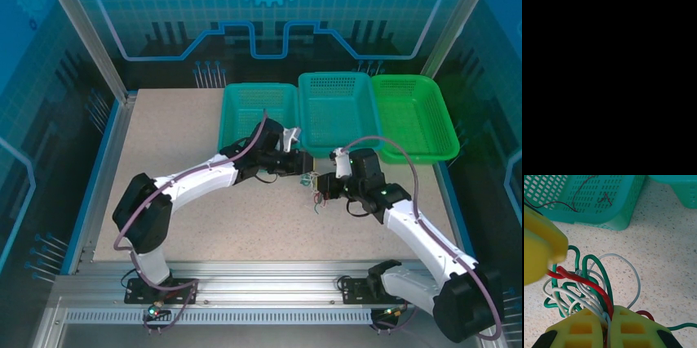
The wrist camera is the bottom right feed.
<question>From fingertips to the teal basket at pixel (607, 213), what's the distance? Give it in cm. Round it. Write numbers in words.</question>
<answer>eleven centimetres</answer>
